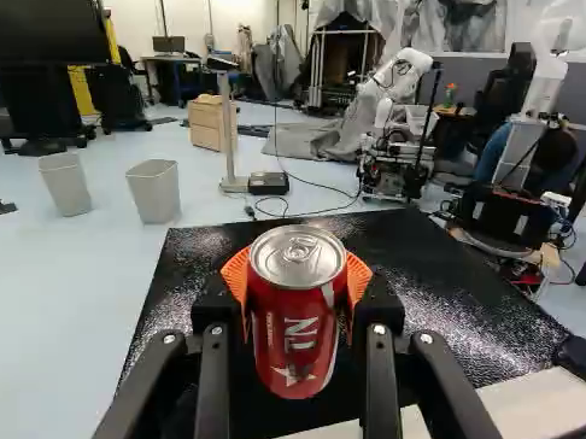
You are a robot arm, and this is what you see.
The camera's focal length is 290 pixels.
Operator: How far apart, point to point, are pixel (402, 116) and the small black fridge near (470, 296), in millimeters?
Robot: roughly 2432 mm
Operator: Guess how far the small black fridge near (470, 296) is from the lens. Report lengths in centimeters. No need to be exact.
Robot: roughly 36 cm
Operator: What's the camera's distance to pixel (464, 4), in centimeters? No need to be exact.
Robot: roughly 334 cm
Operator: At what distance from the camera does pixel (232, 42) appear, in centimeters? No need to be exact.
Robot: roughly 778 cm
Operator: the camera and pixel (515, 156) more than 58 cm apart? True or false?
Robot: true
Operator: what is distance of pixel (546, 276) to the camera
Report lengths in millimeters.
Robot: roughly 1162 mm
